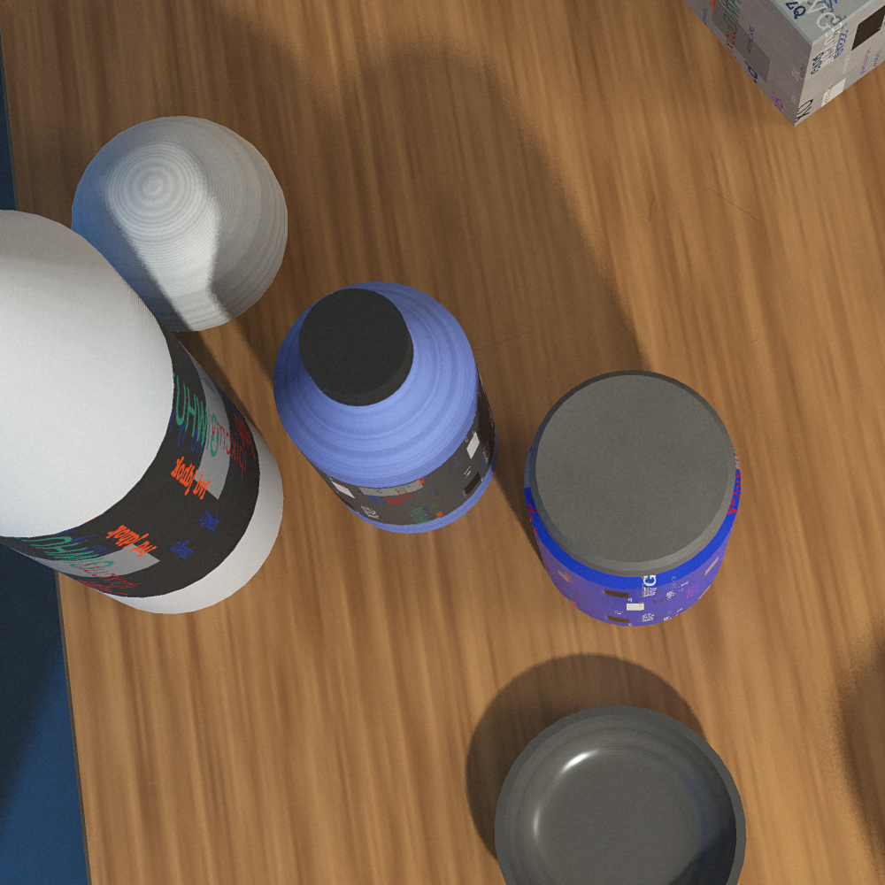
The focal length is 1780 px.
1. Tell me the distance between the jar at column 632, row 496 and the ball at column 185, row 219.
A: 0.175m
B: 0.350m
A
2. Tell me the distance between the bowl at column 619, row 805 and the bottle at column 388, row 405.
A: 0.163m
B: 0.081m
A
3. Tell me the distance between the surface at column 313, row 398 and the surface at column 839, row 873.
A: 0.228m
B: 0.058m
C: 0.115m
A
